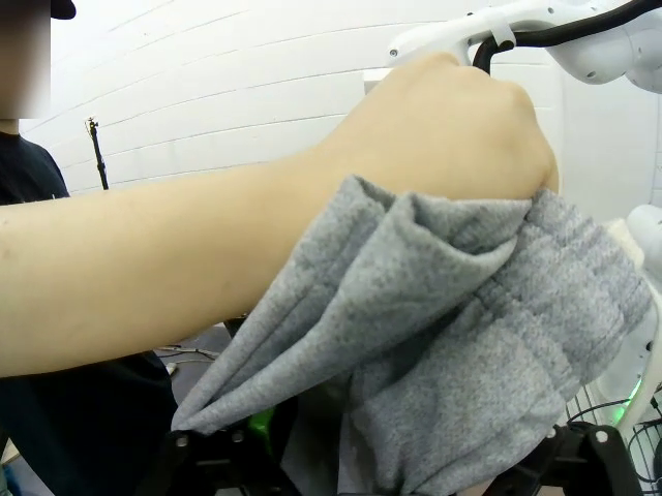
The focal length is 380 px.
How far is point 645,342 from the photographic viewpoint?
0.496 meters

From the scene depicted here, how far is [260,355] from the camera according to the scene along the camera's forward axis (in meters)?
0.090

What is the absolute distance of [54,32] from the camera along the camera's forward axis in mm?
1631

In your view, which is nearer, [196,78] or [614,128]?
[614,128]

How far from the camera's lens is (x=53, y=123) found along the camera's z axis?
6.358 ft

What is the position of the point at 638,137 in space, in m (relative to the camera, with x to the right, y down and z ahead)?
(1.409, -0.528, 1.224)

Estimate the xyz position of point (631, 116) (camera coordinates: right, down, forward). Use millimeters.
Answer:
(1356, -618, 1201)

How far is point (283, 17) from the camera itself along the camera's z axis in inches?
59.18

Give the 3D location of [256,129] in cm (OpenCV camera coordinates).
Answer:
(-36.3, -60.6, 173.5)

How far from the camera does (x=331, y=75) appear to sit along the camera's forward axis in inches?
62.39

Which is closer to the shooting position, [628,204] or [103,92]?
[628,204]

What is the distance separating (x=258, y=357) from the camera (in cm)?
9.0

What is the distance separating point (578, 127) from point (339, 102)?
1.125 metres

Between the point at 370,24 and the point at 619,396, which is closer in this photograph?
the point at 619,396

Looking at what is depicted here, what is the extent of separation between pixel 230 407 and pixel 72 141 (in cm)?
262.7

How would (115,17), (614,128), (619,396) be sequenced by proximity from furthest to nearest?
(115,17) → (614,128) → (619,396)

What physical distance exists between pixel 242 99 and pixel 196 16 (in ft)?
1.760

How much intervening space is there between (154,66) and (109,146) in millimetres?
593

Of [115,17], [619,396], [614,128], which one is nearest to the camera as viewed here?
[619,396]

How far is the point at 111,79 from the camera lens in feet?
5.724

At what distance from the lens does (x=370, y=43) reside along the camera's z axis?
1.500m

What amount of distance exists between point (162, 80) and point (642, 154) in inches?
95.85

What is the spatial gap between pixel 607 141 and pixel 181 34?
7.034 feet
